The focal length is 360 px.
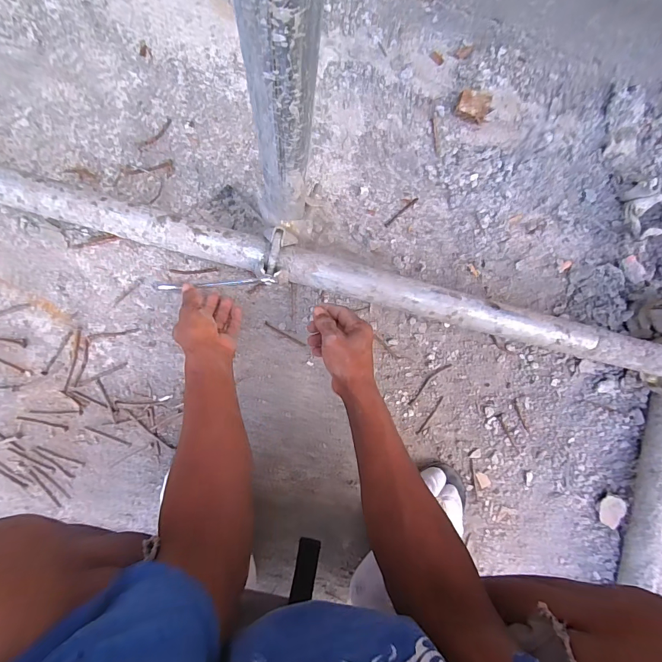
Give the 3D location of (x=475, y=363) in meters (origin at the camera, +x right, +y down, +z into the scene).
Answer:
(0.246, 0.055, 0.621)

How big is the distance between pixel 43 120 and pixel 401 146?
560mm

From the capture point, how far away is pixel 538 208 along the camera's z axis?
2.068ft

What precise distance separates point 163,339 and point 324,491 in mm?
357

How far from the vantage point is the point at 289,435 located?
592 millimetres

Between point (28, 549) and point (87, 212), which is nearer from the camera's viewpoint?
point (28, 549)

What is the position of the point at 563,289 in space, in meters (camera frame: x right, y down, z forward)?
(0.406, -0.073, 0.637)

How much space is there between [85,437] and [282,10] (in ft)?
2.00

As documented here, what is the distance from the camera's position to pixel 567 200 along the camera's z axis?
633mm

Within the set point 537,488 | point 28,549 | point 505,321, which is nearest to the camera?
point 28,549

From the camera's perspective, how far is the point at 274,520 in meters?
0.59

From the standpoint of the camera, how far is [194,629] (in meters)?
0.23

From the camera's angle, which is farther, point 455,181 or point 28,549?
point 455,181

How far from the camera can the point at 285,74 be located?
0.21 meters

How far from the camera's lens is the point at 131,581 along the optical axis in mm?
234

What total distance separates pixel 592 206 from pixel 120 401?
2.773ft

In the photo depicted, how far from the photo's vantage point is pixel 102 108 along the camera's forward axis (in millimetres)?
566

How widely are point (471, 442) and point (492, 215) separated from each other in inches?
15.24

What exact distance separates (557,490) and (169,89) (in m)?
0.93

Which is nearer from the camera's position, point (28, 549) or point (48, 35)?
point (28, 549)

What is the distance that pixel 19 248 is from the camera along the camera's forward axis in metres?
0.55

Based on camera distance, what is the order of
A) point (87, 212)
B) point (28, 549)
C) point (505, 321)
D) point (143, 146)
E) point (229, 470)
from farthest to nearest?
point (143, 146)
point (505, 321)
point (87, 212)
point (229, 470)
point (28, 549)

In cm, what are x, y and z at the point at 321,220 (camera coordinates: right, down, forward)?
(-1.5, -18.1, 60.0)
